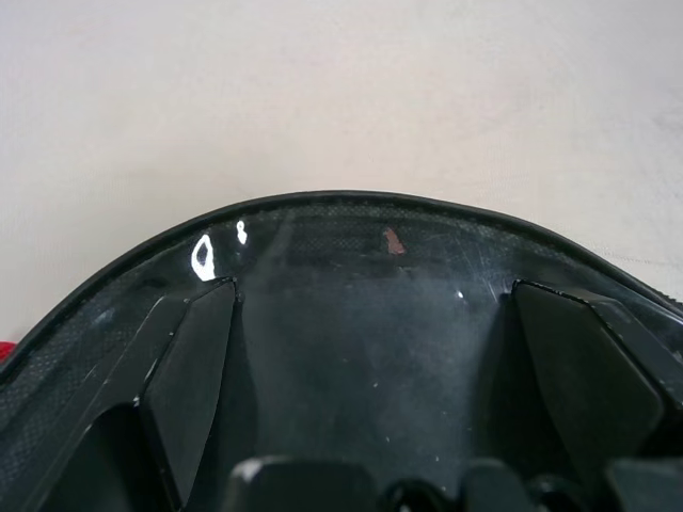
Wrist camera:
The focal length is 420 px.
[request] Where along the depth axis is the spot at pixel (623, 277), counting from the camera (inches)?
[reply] 4.1 inches
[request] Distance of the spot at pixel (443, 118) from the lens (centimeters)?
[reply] 14.7 centimeters
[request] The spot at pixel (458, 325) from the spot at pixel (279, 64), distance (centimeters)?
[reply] 12.0 centimeters
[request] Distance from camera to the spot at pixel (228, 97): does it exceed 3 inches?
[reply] yes
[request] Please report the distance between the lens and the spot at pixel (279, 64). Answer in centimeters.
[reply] 16.0 centimeters
